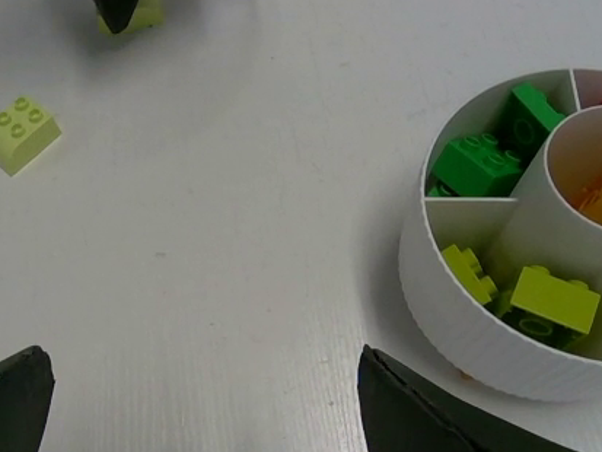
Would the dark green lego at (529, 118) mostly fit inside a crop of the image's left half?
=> No
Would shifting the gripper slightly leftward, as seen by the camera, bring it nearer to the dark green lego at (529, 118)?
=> No
